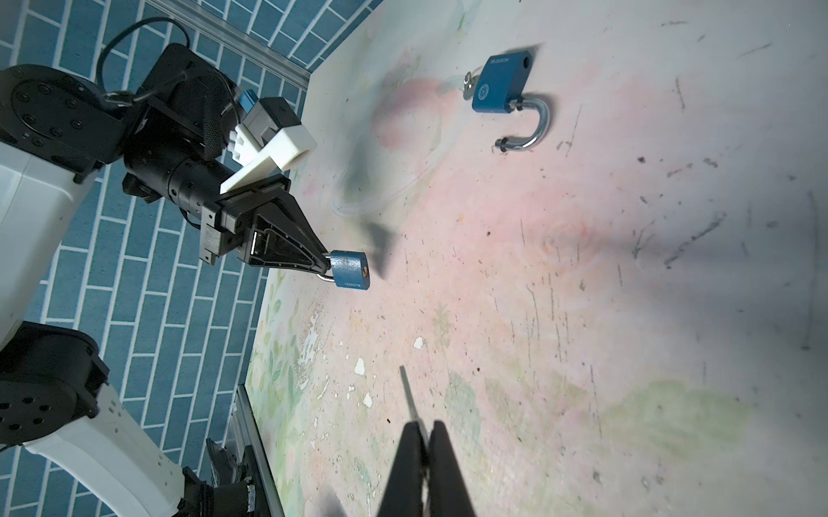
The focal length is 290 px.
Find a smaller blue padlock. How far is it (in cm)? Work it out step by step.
Position in the image: (349, 263)
Opposite edges: (330, 270), (368, 270)
Apparent span = 368 - 330 = 38 px
True span ~ 3.6 cm
Depth = focal length * true span / apparent span = 290 * 3.6 / 38 = 27.5 cm
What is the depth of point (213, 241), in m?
0.246
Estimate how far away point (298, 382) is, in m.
0.446
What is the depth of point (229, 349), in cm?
71.4
